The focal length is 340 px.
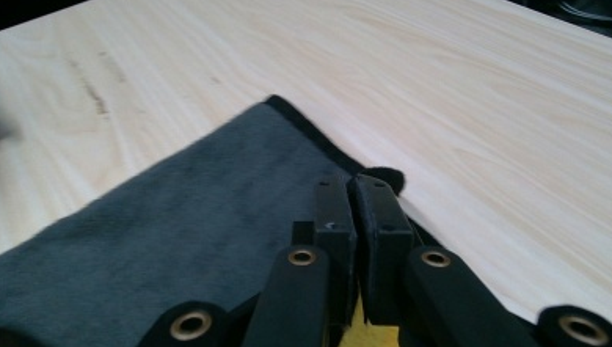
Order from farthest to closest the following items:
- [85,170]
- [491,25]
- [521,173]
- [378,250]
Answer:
[491,25], [85,170], [521,173], [378,250]

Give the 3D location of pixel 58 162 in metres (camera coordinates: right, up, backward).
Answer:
(-0.163, 0.007, -0.228)

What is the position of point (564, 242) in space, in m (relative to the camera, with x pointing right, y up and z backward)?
(0.127, -0.034, -0.163)

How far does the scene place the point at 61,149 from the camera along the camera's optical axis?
0.23 m

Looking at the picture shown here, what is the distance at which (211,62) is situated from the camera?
0.28 m

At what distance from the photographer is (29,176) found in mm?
223

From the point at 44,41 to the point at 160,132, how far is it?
0.20 meters

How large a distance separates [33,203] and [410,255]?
23.1 centimetres

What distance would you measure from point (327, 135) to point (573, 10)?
1821 millimetres

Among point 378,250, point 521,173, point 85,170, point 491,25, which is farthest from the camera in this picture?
point 491,25

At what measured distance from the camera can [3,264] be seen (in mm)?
171

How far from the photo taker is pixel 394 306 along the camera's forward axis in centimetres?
7.7

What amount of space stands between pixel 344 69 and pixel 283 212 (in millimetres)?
137

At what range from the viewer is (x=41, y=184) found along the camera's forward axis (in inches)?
8.56

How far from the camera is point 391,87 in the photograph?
0.807 ft

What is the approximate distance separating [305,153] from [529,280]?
0.425 ft

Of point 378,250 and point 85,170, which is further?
point 85,170

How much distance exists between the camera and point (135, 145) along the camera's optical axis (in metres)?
0.23

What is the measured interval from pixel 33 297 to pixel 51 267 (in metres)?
0.01

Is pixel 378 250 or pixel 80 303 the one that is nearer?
pixel 378 250

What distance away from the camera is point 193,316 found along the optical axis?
0.06 meters

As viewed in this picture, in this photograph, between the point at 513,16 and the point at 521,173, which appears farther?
the point at 513,16

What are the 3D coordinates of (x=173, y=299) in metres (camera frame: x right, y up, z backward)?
(-0.061, -0.058, -0.157)
